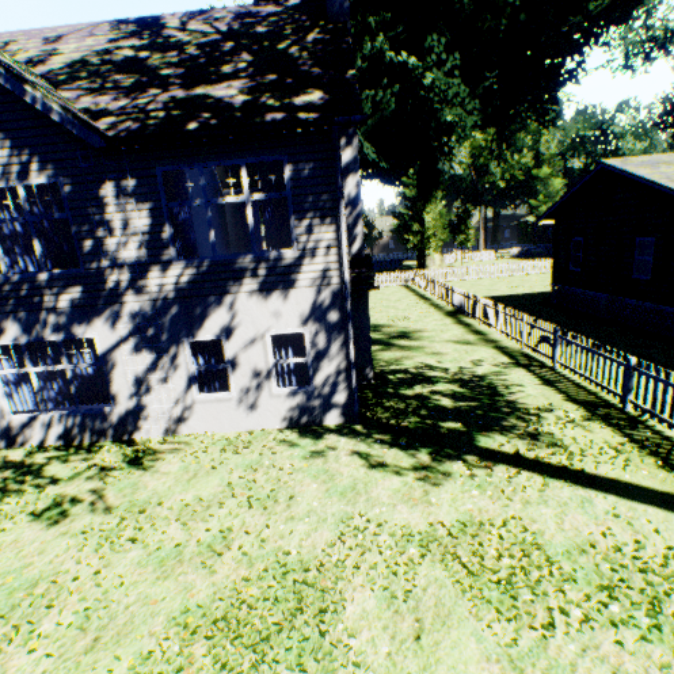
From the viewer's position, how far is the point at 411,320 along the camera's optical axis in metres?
23.7

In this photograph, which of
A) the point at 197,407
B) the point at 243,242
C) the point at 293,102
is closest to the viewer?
the point at 293,102

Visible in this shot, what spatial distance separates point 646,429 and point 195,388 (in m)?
10.4

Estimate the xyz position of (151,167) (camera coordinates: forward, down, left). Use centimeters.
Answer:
(973, -366, 407)

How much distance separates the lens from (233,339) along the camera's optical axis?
1054 centimetres

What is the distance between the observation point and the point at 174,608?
18.0 feet

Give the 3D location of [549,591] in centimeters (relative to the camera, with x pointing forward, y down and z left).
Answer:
(533, 325, -271)

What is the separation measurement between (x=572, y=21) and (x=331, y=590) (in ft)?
153

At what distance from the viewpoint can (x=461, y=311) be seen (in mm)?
24627

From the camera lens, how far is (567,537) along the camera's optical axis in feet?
20.6

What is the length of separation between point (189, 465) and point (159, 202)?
5.90 metres

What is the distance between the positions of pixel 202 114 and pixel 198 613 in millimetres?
9478

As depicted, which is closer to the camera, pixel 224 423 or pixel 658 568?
pixel 658 568

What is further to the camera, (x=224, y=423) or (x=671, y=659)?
(x=224, y=423)

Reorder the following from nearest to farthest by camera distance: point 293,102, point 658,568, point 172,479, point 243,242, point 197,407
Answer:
point 658,568 < point 172,479 < point 293,102 < point 197,407 < point 243,242

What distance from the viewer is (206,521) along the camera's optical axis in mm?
7311

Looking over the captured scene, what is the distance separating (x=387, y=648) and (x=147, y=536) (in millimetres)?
4429

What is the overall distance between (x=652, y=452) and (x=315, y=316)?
7.51 metres

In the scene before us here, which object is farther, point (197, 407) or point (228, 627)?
point (197, 407)

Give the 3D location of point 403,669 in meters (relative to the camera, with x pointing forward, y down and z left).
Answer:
(4.45, 3.61, -0.72)

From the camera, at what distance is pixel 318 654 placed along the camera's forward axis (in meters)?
4.69

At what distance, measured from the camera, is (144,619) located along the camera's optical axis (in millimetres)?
5346

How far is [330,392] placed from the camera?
1083 centimetres
